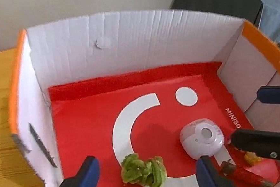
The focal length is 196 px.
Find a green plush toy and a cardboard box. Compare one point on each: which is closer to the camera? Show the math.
Green plush toy: pixel (144, 170), depth ≈ 16.8 cm
Cardboard box: pixel (134, 37), depth ≈ 20.4 cm
Depths: 16.8 < 20.4
Closer to the camera: green plush toy
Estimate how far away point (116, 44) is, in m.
0.20
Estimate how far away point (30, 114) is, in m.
0.13
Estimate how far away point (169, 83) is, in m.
0.28
